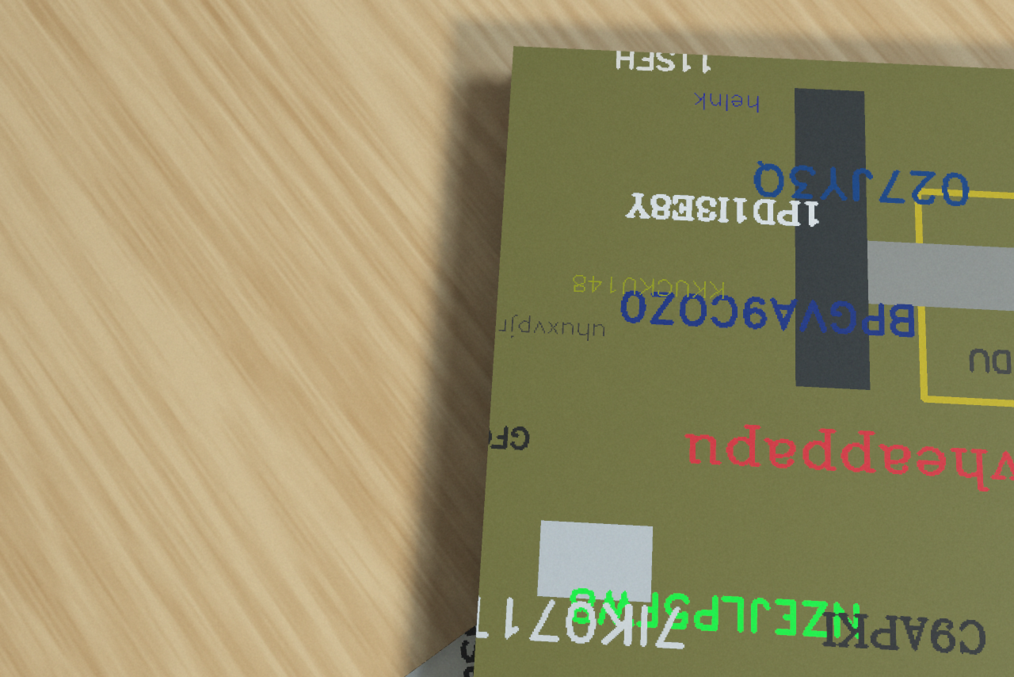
How far is the surface at (27,1) from where the picture was taken in inches? Approximately 15.4 inches.
The surface at (635,191) is how far from the camera in inches? 14.2 inches from the camera.
Taking depth into account, what's the distance between the surface at (1011,96) and the surface at (635,191) in inches? About 3.4 inches apart.
For this image, determine the depth of the surface at (852,129). Give it in inches. It's 14.4 inches away.
the depth at the surface at (991,609) in inches? The surface at (991,609) sits about 12.9 inches away.
What depth does the camera see the surface at (303,415) at in inches? 14.0 inches from the camera.
Depth to the surface at (1011,96), please. Give it in inches. I'd say 14.5 inches.
